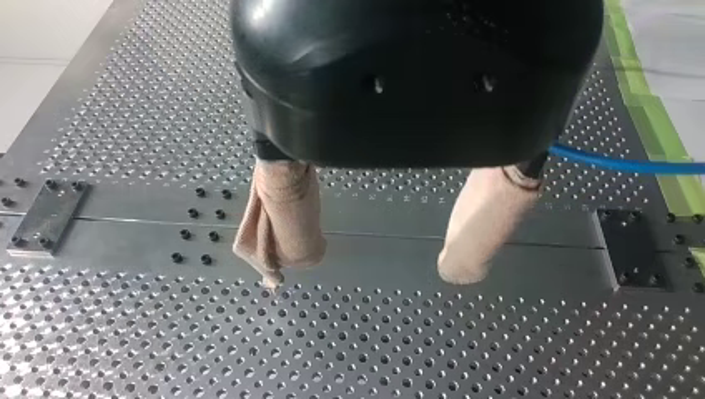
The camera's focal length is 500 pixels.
Question: How far does the camera sit from point [57, 20]?
Options: 869.0 centimeters | 83.1 centimeters | 181.8 centimeters | 397.4 centimeters
Answer: 83.1 centimeters

Question: Is the gap between the camera and point [19, 50] smaller than 200 centimeters?
Options: No | Yes
Answer: Yes

Question: Find the distance between point [85, 54] and the camera.
Options: 75.4 centimeters | 109.0 centimeters
Answer: 75.4 centimeters

Question: Estimate how far from the lens point [175, 35] is.
Options: 120.2 centimeters | 51.8 centimeters | 78.9 centimeters | 183.1 centimeters
Answer: 78.9 centimeters

Question: What depth does the camera see point [388, 263] at?
Options: 52.9 centimeters | 30.3 centimeters
Answer: 52.9 centimeters

Question: What's the depth to point [303, 305]?
Options: 29.2 centimeters | 49.8 centimeters | 85.1 centimeters
Answer: 49.8 centimeters

Question: From where this photo was taken, how far away is point [238, 208]?
Options: 88.0 centimeters | 134.7 centimeters | 206.1 centimeters | 57.5 centimeters
Answer: 57.5 centimeters

Question: If you stretched a string from point [303, 305] straight to point [85, 54], how long would it be?
Options: 54.5 centimeters | 27.7 centimeters | 7.2 centimeters | 14.1 centimeters
Answer: 54.5 centimeters

